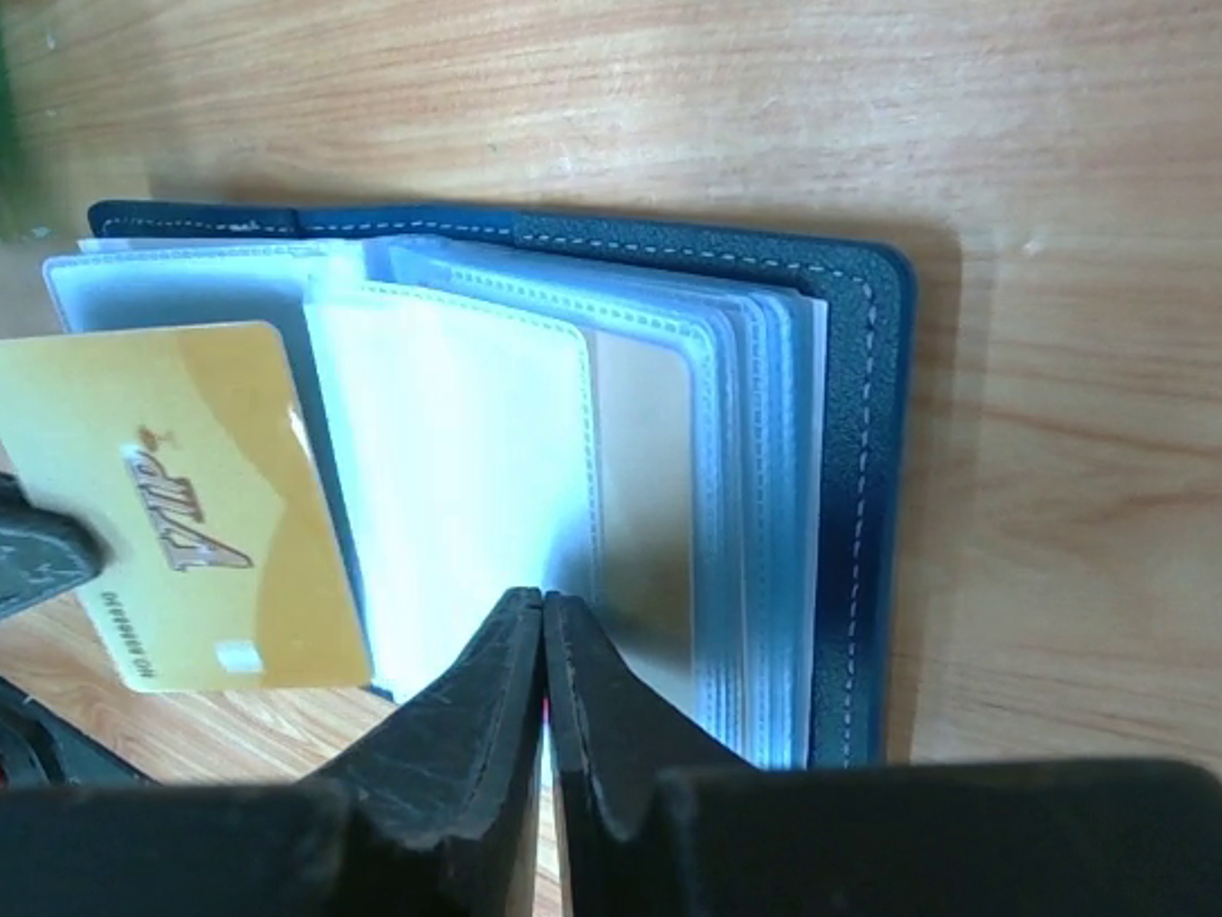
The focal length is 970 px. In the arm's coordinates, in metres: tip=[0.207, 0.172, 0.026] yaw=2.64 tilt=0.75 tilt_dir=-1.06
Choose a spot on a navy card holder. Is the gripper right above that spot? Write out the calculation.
Navy card holder: pixel (863, 452)
Where the gripper would land: (590, 560)
Gap right in the picture: about 0.046 m
Gap up in the picture: about 0.038 m
Picture right, in the arm's axes = (cos(yaw), sin(yaw)) = (cos(2.64), sin(2.64)) = (-0.877, 0.481)
Picture up, in the arm's axes = (-sin(yaw), cos(yaw)) = (-0.481, -0.877)
Move = gap right * picture right + gap up * picture up = 0.046 * (-0.877, 0.481) + 0.038 * (-0.481, -0.877) = (-0.059, -0.011) m
New position = tip + move = (0.207, 0.172) + (-0.059, -0.011) = (0.148, 0.161) m
Length of the move = sqrt((-0.059)^2 + (-0.011)^2) = 0.060 m
Lined up (within 0.02 m)? 0.060 >= 0.02, so no
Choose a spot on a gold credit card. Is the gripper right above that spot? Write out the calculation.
Gold credit card: pixel (178, 513)
Where the gripper would land: (590, 560)
Gap right in the picture: about -0.068 m
Gap up in the picture: about 0.001 m
Picture right, in the arm's axes = (cos(yaw), sin(yaw)) = (cos(2.64), sin(2.64)) = (-0.877, 0.481)
Picture up, in the arm's axes = (-sin(yaw), cos(yaw)) = (-0.481, -0.877)
Move = gap right * picture right + gap up * picture up = -0.068 * (-0.877, 0.481) + 0.001 * (-0.481, -0.877) = (0.059, -0.034) m
New position = tip + move = (0.207, 0.172) + (0.059, -0.034) = (0.266, 0.138) m
Length of the move = sqrt(0.059^2 + (-0.034)^2) = 0.068 m
Lined up (within 0.02 m)? 0.068 >= 0.02, so no
